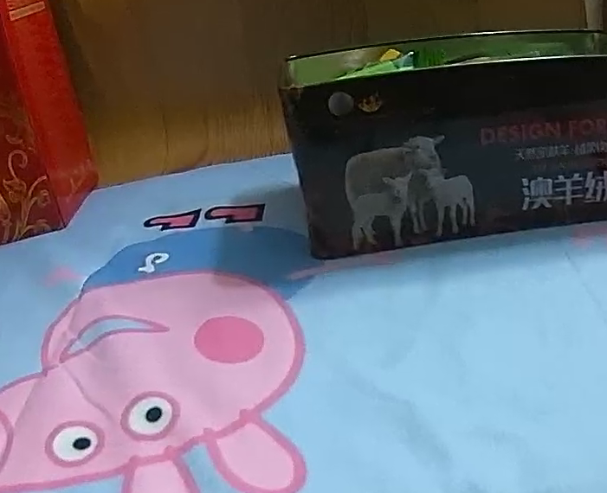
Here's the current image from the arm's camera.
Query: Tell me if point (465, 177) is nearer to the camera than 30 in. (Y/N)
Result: Y
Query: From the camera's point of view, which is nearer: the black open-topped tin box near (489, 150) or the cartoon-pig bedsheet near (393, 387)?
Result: The cartoon-pig bedsheet is the nearer one.
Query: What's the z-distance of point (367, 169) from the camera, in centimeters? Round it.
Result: About 29 cm.
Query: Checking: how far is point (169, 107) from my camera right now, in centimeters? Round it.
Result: Estimated at 52 cm.
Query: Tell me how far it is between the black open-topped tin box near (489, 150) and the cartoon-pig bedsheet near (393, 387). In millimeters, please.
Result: Estimated: 128 mm.
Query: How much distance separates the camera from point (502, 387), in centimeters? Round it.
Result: It's about 20 cm away.
